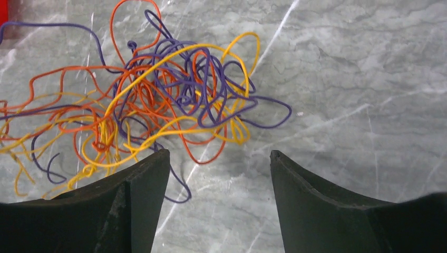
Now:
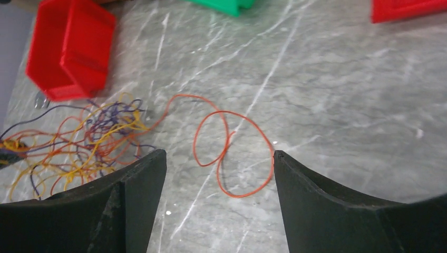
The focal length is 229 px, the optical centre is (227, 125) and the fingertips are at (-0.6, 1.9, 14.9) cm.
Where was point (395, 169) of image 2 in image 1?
out of view
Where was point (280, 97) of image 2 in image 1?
[308, 45]
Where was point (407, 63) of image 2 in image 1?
out of view
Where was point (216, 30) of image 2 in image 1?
out of view
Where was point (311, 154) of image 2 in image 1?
[355, 132]
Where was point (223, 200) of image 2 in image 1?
[222, 193]
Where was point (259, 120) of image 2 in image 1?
[275, 81]
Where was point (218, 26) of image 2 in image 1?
out of view
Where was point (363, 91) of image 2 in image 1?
[443, 38]
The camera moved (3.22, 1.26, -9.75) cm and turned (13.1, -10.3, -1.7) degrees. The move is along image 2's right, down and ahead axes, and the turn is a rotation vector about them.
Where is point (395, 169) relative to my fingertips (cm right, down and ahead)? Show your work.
Match in image 1: out of view, so can't triangulate
Estimated depth ≈ 20.3 cm
Right of the camera = (x - centre x) * depth / focal length = (395 - 227) * 20.3 / 229 = 14.9 cm
Down from the camera = (y - centre y) * depth / focal length = (169 - 125) * 20.3 / 229 = 3.9 cm
From the fingertips = (right, down, depth) - fingertips = (14.9, 3.9, 20.3) - (-0.6, 1.9, 14.9) = (15.5, 2.0, 5.4) cm
Between the fingers? no
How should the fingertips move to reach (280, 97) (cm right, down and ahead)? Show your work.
Match in image 1: (308, 45)
Lens distortion: small
With the camera's turn undone = (308, 45) rotated by (-13.1, 10.3, 1.7) degrees = (354, 99)
Disparity in x = 354 - 280 = 74 px
Pixels from centre = 354 - 227 = 127 px
Depth = (focal length * move right - pixels from centre * move ahead) / disparity = (229 * 3.22 - 127 * (-9.75)) / 74 = (737.38 - (-1238.25)) / 74 = 1975.63 / 74 = 26.7 cm
Right of the camera = (x - centre x) * depth / focal length = (280 - 227) * 26.7 / 229 = 6.2 cm
Down from the camera = (y - centre y) * depth / focal length = (97 - 125) * 26.7 / 229 = -3.3 cm
From the fingertips = (right, down, depth) - fingertips = (6.2, -3.3, 26.7) - (-0.6, 1.9, 14.9) = (6.8, -5.2, 11.8) cm
Between the fingers? no
